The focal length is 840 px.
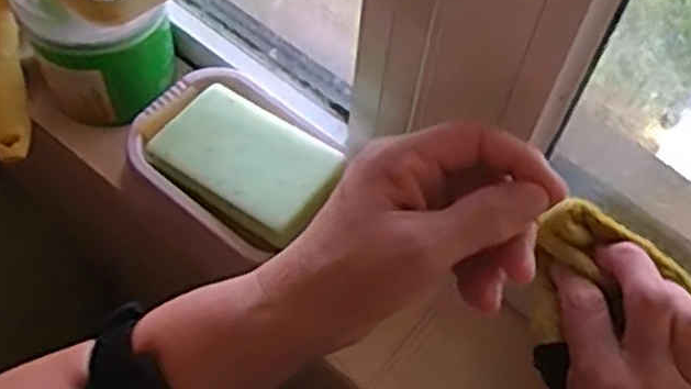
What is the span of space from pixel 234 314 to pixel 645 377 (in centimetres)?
19.7

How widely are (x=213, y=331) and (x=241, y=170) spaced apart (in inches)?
6.64

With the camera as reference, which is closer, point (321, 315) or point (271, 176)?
point (321, 315)

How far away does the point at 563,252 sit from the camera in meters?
0.449

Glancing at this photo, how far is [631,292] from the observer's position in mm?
411

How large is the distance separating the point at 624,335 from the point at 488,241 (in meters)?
0.122

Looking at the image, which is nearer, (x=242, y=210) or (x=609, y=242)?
(x=609, y=242)

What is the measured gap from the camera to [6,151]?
0.554 m

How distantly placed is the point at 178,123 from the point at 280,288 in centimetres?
21.6

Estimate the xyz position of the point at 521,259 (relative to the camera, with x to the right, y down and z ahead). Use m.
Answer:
(0.074, 0.027, 0.355)

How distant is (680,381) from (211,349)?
0.220 metres

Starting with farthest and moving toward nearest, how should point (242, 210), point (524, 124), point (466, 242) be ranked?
point (242, 210) → point (524, 124) → point (466, 242)

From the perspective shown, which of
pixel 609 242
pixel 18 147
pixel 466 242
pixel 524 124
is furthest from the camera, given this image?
pixel 18 147

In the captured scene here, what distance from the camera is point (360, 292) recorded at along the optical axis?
1.131 ft

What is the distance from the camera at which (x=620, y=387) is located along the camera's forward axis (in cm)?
40.3

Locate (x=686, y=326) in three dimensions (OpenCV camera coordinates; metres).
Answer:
(0.164, 0.064, 0.405)

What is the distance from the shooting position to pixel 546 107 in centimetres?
38.7

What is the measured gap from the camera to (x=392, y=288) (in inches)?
13.59

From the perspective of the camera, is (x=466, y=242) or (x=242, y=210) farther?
(x=242, y=210)

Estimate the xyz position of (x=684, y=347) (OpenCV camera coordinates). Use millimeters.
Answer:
(163, 73, 403)

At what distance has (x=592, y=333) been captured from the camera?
16.59 inches

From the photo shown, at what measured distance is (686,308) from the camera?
0.405 m

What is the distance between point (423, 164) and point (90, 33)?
26.2cm
